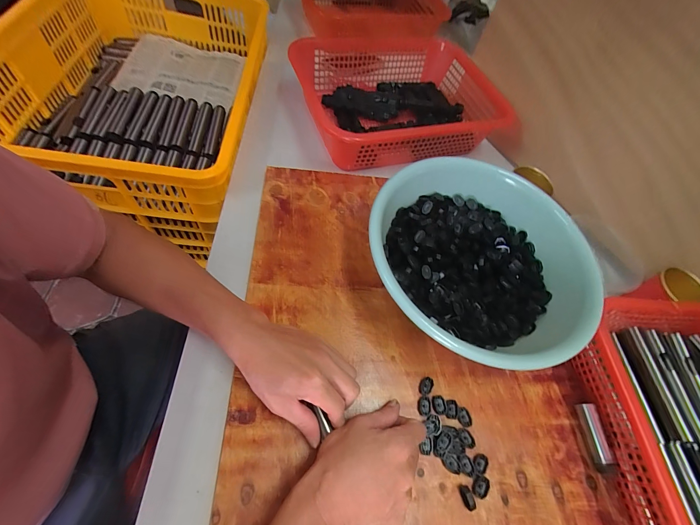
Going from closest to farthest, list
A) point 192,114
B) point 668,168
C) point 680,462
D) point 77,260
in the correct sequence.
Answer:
point 77,260
point 680,462
point 668,168
point 192,114

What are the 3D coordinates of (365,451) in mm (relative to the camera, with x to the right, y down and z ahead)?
(15, 177, 279)

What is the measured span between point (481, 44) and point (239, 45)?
23.75 inches

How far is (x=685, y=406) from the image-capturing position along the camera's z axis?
380 mm

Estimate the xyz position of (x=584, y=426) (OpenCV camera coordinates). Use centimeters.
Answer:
(29.6, 20.8, 37.7)

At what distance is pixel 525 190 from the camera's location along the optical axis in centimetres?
45.2

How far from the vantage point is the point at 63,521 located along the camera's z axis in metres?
0.340

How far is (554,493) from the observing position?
344mm

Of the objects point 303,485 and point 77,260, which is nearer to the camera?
point 303,485

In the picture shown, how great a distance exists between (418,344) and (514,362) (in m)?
0.120

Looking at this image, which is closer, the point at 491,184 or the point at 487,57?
the point at 491,184

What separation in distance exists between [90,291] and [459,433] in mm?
1145

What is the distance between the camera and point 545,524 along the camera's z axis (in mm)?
328

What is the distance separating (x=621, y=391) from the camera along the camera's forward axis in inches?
14.46

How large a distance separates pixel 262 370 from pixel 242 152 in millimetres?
543

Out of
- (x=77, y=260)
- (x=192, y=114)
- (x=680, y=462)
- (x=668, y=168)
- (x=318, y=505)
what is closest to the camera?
(x=318, y=505)

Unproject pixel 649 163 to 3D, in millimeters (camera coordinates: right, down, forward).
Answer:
(497, -164, 497)

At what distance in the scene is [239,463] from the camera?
1.024ft

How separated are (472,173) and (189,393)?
0.486m

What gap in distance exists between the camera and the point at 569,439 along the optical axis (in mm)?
375

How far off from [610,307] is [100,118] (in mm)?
942

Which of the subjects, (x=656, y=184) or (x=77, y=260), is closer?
(x=77, y=260)

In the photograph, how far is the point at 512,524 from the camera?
1.064 ft
